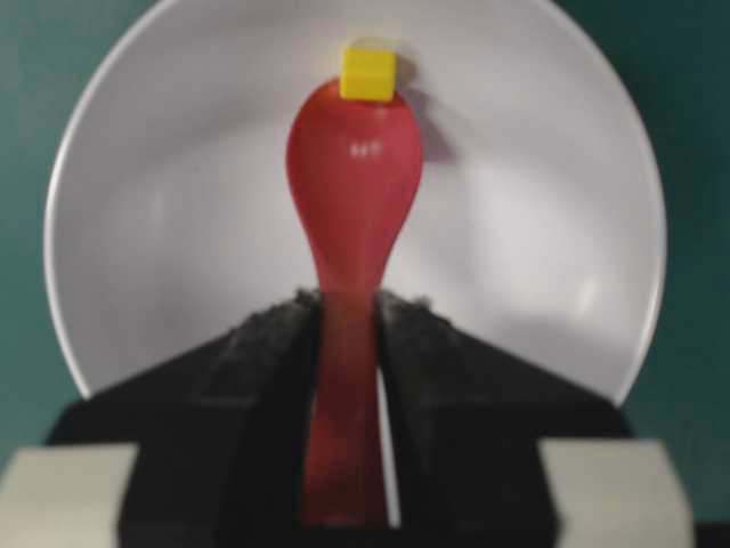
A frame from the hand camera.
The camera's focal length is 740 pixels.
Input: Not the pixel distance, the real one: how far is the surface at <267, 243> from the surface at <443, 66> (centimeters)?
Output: 7.7 cm
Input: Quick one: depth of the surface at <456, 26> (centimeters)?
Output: 19.9 cm
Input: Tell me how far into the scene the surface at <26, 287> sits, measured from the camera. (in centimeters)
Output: 26.5 cm
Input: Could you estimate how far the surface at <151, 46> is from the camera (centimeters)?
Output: 19.3 cm
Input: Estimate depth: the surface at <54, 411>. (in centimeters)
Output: 26.9 cm
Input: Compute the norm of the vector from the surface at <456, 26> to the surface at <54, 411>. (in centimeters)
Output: 19.2 cm
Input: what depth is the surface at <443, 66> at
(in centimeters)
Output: 21.3 cm
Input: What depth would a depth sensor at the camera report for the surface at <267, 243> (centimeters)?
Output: 23.8 cm
